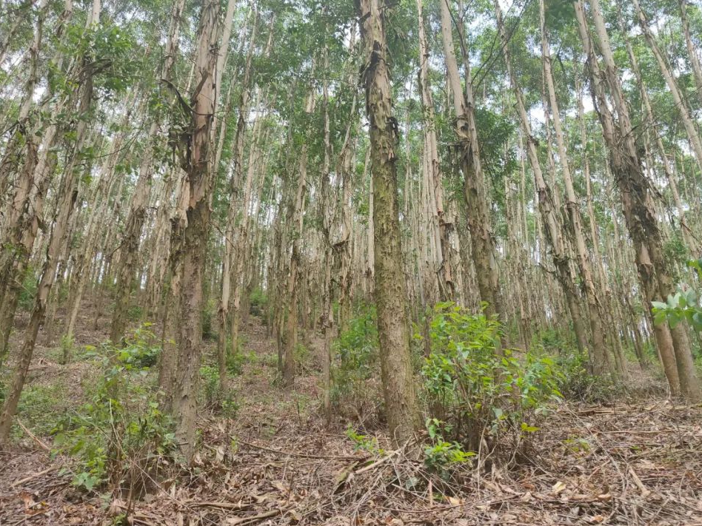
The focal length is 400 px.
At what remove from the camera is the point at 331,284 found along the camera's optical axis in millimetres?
7410

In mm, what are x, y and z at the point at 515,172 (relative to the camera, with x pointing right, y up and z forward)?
(9152, 5018, 22068)

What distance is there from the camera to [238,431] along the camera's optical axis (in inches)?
215

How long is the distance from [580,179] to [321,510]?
22.6 meters

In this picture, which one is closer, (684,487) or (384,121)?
(684,487)

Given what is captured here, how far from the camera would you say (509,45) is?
11439 millimetres

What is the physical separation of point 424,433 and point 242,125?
25.0 ft

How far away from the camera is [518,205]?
2150cm

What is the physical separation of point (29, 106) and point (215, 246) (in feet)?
54.3

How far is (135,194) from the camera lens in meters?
8.43

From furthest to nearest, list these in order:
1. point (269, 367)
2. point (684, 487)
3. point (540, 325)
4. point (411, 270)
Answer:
point (540, 325) > point (411, 270) > point (269, 367) > point (684, 487)

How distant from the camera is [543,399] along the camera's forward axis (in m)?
3.64

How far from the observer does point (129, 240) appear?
859 cm

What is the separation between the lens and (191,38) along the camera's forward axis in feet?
44.3

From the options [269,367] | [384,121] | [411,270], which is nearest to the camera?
[384,121]

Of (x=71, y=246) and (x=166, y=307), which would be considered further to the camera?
(x=71, y=246)

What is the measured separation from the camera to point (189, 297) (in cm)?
392

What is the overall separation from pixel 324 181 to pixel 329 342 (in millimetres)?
3426

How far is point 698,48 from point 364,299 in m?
16.1

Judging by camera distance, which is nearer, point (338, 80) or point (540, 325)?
point (338, 80)

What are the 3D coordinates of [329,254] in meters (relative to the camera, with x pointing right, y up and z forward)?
(-0.50, 0.22, 9.84)

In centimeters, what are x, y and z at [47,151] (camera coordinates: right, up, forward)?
(-372, 138, 504)

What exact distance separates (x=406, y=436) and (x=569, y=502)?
4.30 feet
